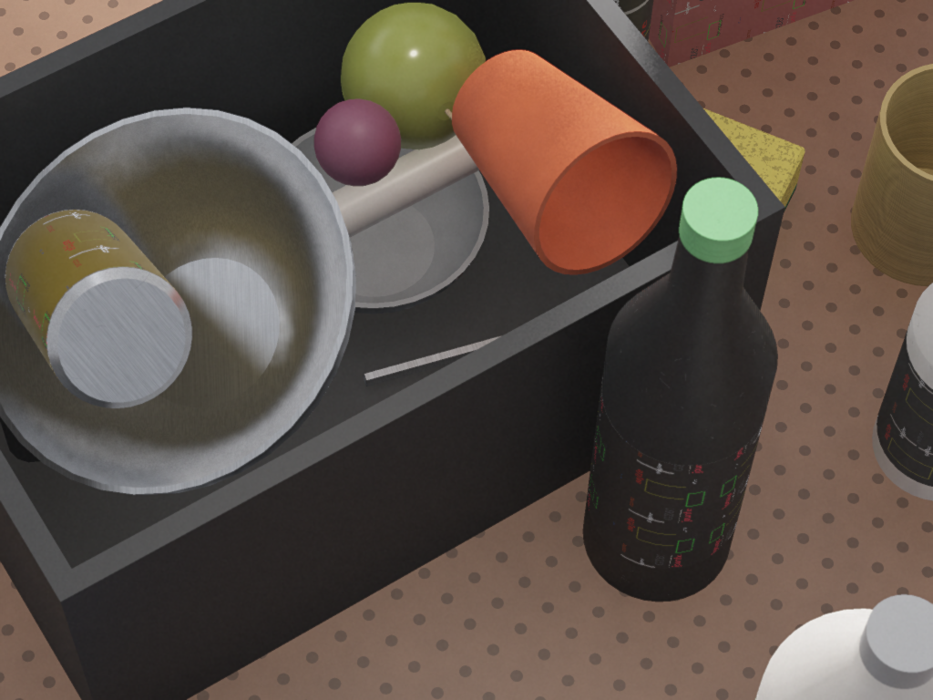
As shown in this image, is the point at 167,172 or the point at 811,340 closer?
the point at 167,172

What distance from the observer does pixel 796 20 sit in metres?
1.370

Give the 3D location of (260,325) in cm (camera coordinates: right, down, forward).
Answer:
(-10.2, -1.2, 116.2)

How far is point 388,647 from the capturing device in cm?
117.1

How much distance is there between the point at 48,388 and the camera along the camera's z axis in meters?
1.156

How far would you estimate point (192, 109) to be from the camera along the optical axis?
113.8 cm

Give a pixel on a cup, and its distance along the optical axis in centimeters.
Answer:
(543, 140), 109.9 centimeters

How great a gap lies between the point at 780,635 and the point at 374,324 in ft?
0.893

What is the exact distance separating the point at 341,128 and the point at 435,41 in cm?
6.8

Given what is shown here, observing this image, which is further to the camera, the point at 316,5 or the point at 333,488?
the point at 316,5

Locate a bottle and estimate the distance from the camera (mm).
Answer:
(681, 408), 1019 mm

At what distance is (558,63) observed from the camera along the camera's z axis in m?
1.234

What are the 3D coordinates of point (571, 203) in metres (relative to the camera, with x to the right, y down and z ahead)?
(0.052, -0.072, 1.162)

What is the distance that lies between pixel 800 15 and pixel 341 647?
47.0 centimetres

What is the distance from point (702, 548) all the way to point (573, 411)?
0.299ft

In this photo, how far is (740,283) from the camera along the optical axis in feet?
3.205

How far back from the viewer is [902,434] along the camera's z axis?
1183 mm

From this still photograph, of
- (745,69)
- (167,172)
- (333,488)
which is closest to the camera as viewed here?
(333,488)

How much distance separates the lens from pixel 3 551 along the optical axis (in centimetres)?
114.5
